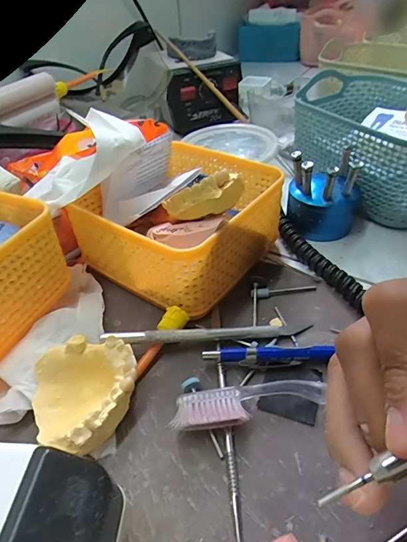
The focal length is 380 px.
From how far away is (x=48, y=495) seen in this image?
131 millimetres

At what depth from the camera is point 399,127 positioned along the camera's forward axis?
14.50 inches

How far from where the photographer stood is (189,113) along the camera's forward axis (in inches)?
19.95

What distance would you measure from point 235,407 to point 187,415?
0.086ft

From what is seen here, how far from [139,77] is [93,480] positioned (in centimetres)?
56.4

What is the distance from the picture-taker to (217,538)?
17.4cm

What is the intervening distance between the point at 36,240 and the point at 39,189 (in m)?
0.052

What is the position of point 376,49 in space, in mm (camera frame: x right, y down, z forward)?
(251, -323, 551)

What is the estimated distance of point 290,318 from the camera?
0.266 m

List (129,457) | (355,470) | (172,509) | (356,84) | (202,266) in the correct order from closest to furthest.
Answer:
(355,470), (172,509), (129,457), (202,266), (356,84)

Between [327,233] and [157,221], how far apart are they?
0.147 meters

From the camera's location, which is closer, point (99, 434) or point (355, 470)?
point (355, 470)

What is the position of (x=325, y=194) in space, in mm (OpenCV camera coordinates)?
(99, -62, 308)

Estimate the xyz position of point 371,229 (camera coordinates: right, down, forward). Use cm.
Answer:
(15.2, -3.7, 34.2)

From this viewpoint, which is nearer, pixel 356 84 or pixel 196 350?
pixel 196 350

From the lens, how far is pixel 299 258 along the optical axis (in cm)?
31.4

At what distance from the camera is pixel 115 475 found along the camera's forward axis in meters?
0.197

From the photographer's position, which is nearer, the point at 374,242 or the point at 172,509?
the point at 172,509

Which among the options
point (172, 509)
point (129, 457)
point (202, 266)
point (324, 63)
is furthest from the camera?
point (324, 63)

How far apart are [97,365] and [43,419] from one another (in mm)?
40

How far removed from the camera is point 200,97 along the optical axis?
0.503 meters

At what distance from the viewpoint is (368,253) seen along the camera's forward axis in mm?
319

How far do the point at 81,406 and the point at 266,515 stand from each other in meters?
0.114
